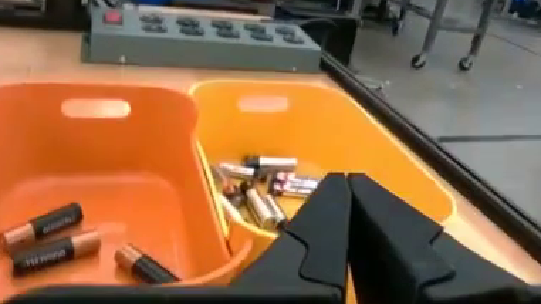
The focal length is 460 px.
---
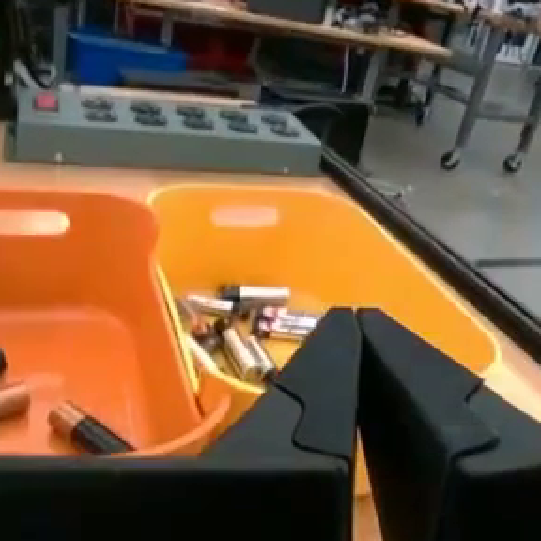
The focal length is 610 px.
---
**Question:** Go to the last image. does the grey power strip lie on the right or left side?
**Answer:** left

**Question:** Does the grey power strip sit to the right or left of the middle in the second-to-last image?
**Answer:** left

